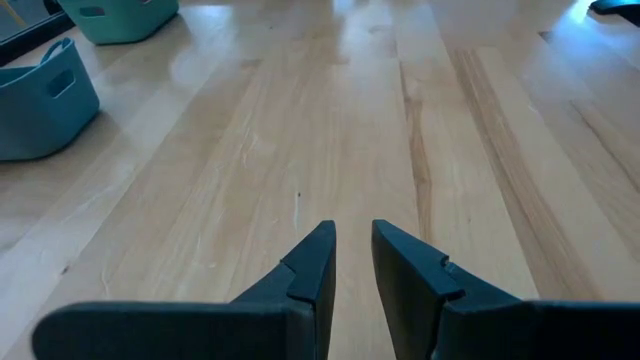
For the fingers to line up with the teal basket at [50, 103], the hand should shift twenty-one centimetres left.
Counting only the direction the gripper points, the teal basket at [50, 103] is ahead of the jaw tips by fourteen centimetres.
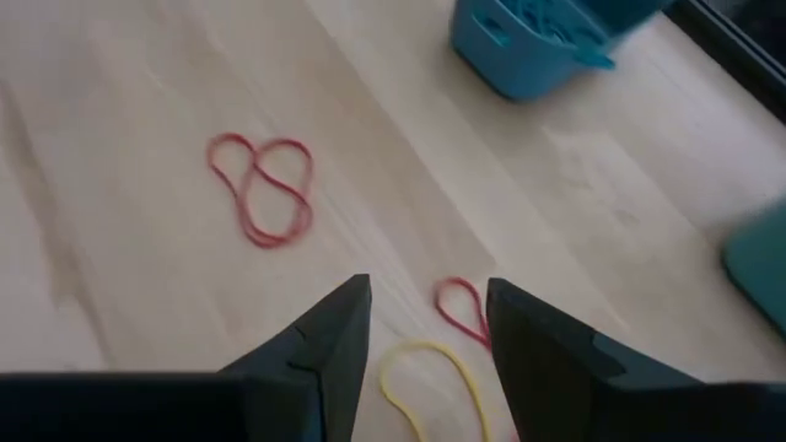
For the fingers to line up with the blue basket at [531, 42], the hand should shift seven centimetres right.
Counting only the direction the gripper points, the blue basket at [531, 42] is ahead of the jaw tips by sixteen centimetres.
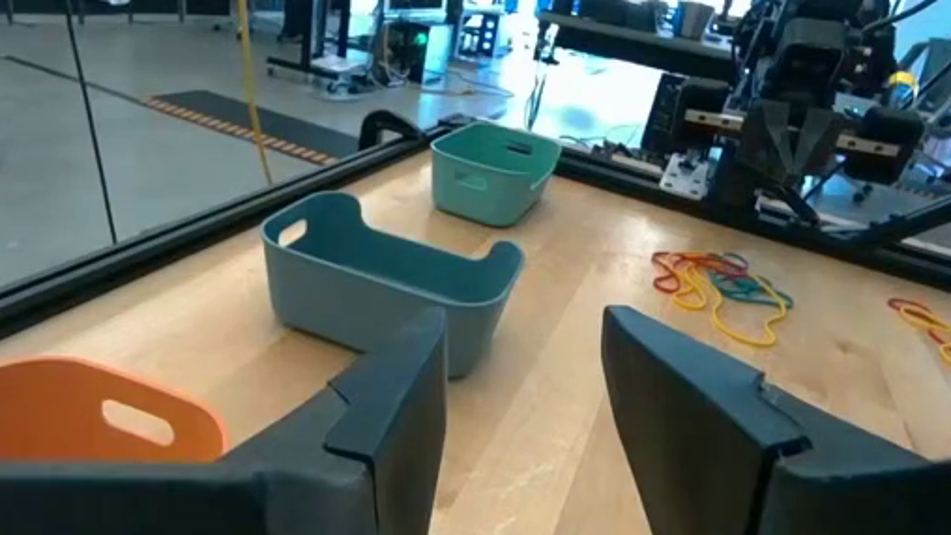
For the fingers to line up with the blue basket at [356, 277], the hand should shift seven centimetres left.
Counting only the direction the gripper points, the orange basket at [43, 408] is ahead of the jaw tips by ten centimetres.
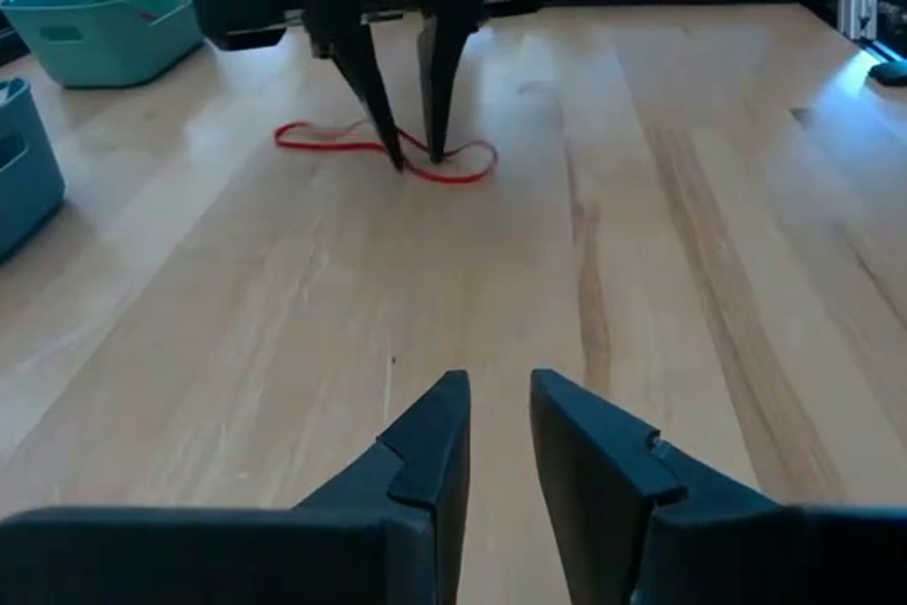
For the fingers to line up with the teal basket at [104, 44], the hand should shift twenty-six centimetres left.
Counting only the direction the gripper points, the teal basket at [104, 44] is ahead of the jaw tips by thirty-four centimetres.
